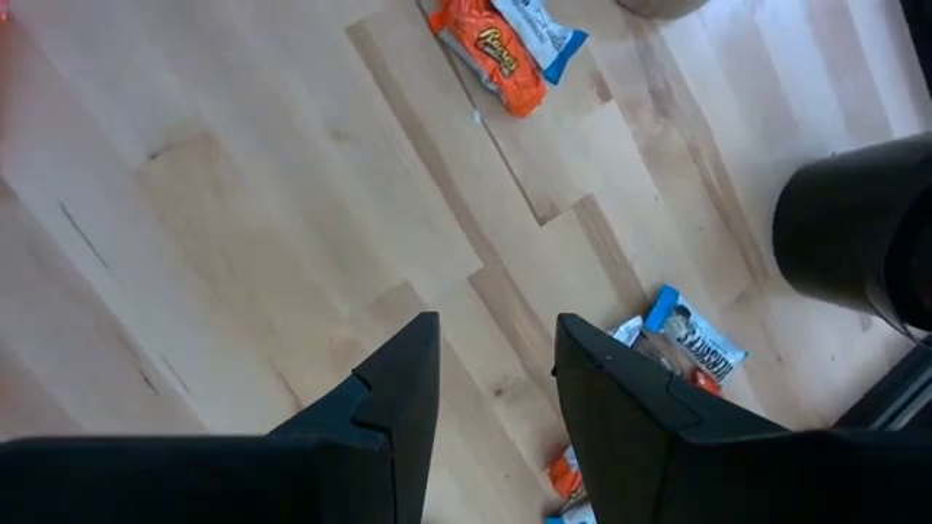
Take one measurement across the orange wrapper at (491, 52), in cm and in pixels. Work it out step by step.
Real span ≈ 3.1 cm
Edge pixels: (474, 69), (514, 32)
Apparent span = √((514 - 474)² + (69 - 32)²) = 54 px
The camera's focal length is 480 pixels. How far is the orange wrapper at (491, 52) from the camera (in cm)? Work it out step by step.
Depth = focal length · real span / apparent span = 480 · 3.1 / 54 = 27.6 cm
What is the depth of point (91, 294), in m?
0.232
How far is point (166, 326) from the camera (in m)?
0.242
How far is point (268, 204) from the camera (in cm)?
25.2
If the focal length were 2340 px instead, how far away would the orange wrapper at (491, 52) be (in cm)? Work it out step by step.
Depth = focal length · real span / apparent span = 2340 · 3.1 / 54 = 134.3 cm
